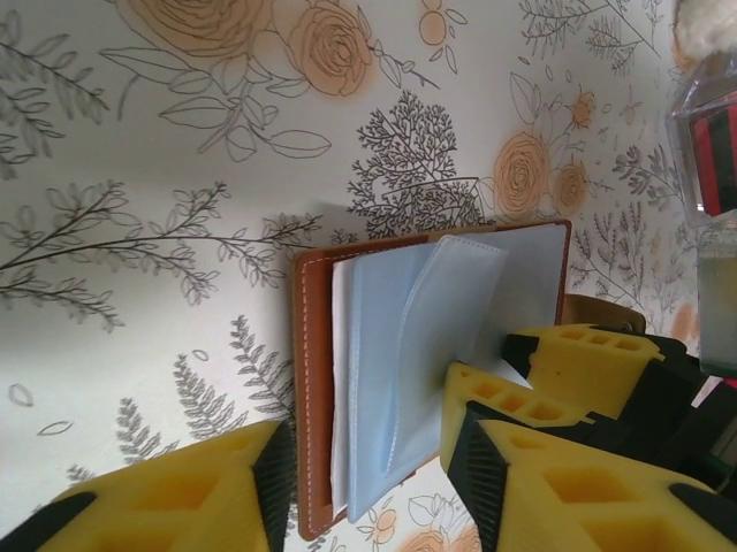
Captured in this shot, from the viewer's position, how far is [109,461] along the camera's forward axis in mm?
124

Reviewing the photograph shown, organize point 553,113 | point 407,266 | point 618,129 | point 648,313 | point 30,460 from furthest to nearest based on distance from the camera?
point 648,313 → point 618,129 → point 553,113 → point 407,266 → point 30,460

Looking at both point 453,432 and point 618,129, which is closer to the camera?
point 453,432

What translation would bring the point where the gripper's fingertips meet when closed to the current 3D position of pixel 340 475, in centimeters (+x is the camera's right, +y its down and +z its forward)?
(-1.3, 3.2, 5.6)

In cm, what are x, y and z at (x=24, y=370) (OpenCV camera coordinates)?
(-8.4, 2.3, 10.8)

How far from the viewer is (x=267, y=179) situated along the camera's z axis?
0.437 ft

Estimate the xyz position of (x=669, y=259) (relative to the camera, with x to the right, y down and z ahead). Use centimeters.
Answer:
(21.5, -1.3, 32.2)

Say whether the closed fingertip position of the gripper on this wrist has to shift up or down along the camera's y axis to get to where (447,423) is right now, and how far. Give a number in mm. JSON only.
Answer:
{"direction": "down", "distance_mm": 22}

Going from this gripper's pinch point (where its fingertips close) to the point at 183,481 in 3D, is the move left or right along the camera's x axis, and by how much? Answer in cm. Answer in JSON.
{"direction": "left", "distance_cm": 3.2}

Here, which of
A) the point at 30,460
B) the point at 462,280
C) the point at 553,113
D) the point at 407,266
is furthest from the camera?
the point at 553,113

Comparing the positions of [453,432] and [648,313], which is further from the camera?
[648,313]

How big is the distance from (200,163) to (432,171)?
86mm

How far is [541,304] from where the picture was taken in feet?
0.72

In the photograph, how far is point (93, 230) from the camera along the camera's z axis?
0.360ft

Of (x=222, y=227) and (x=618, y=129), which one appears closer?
(x=222, y=227)

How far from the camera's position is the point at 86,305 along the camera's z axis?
0.369 feet

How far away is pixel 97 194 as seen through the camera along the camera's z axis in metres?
0.11

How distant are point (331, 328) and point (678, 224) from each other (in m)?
0.30

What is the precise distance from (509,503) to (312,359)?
0.268 ft

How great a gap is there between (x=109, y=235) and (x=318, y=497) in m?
0.10

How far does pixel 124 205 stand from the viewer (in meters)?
0.11

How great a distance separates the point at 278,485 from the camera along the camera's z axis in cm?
8.2

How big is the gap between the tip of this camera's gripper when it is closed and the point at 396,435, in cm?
7.3

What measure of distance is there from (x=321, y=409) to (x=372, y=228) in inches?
2.53

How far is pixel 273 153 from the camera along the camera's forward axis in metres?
0.13

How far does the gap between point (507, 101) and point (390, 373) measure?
4.79 inches

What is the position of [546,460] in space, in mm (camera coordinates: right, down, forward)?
(28, 29, 71)
